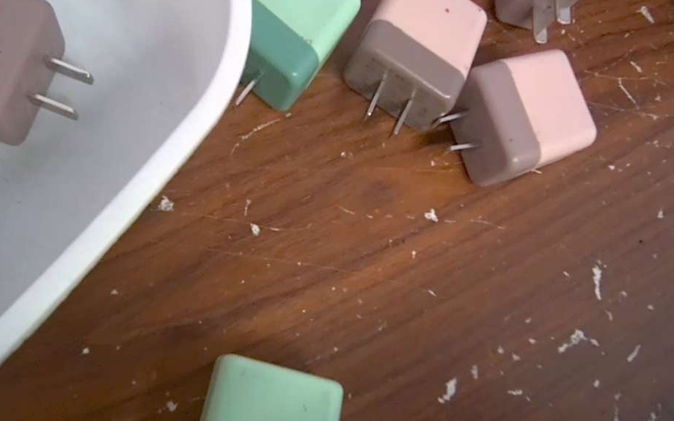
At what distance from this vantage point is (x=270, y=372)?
146 mm

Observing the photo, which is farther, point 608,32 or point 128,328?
point 608,32

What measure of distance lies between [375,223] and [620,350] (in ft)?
0.393

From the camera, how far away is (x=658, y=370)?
0.758 ft

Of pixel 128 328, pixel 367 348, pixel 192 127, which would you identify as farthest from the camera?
pixel 367 348

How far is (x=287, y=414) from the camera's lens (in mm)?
144

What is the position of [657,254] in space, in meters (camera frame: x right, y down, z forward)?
(0.144, 0.019, 0.245)

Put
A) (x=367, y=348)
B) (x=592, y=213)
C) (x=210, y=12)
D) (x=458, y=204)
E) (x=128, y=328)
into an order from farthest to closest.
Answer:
1. (x=592, y=213)
2. (x=458, y=204)
3. (x=367, y=348)
4. (x=128, y=328)
5. (x=210, y=12)

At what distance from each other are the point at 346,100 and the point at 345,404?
110 millimetres

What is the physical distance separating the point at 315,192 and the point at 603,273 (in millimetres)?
134

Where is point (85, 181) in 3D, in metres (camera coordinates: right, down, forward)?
(-0.086, -0.009, 0.159)

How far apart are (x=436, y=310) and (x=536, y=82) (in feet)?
0.301

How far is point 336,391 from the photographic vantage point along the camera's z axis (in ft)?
0.499

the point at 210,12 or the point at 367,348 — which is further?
the point at 367,348

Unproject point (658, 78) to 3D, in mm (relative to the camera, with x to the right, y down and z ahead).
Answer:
(157, -61, 270)

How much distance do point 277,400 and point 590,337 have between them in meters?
0.146

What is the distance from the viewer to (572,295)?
0.733ft

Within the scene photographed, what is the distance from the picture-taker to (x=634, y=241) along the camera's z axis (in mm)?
242

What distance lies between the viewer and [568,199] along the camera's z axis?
0.234 meters

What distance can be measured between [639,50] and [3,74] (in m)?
0.283

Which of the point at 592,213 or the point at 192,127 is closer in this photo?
the point at 192,127

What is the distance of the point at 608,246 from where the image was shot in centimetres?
23.6

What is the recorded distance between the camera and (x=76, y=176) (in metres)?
0.158
